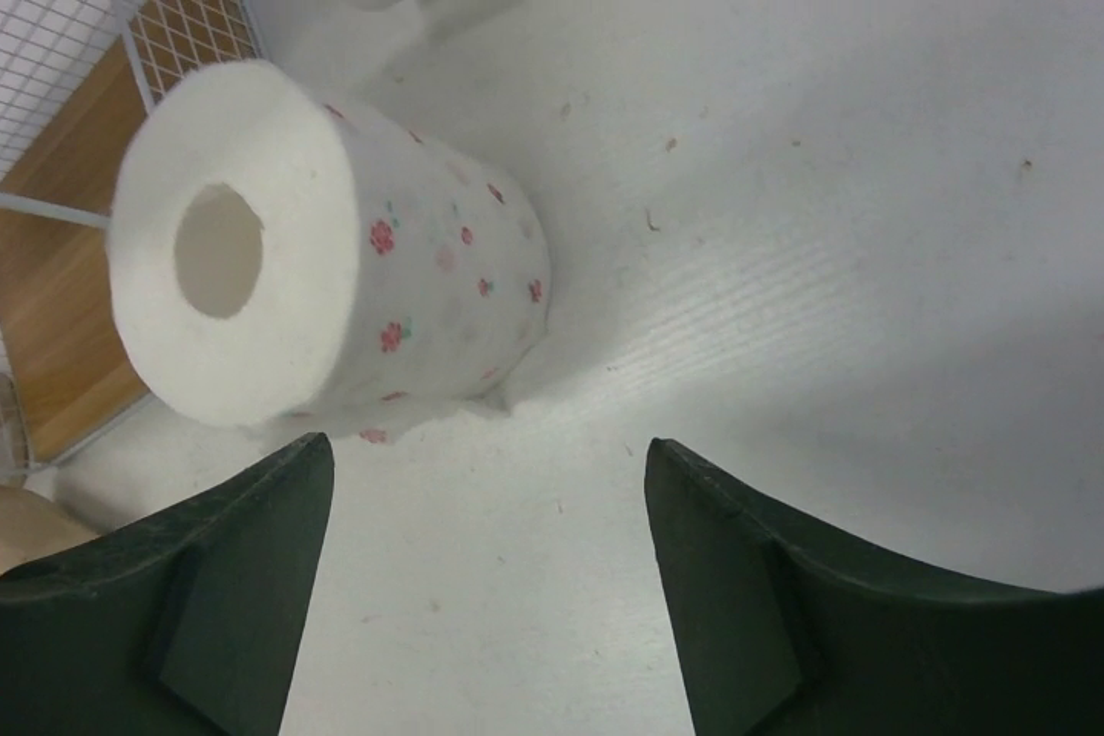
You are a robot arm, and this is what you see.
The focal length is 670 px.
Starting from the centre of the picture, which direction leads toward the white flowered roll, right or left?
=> left
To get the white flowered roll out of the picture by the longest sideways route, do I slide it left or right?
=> right
